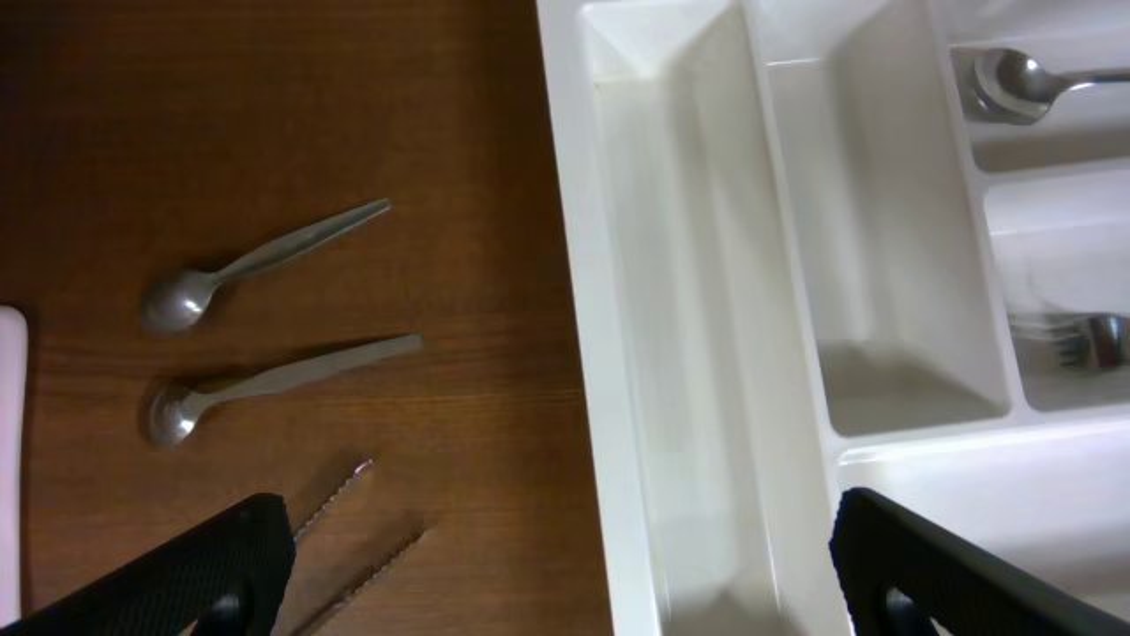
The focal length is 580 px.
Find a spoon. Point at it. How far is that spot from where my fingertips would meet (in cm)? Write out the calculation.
Where the fingertips would meet: at (561, 522), depth ~ 9.5 cm
Spoon: at (179, 299), depth ~ 26.8 cm
Ahead = object depth - fingertip depth = 26.8 - 9.5 = 17.3 cm
Right of the fingertips ~ -18.2 cm
Down from the fingertips ~ -4.3 cm
Straight-line distance = sqrt(ahead**2 + right**2 + down**2) = sqrt(17.3**2 + (-18.2)**2 + (-4.3)**2) = 25.5 cm
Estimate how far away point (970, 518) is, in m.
0.266
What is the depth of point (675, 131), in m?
0.291
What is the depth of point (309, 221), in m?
0.284
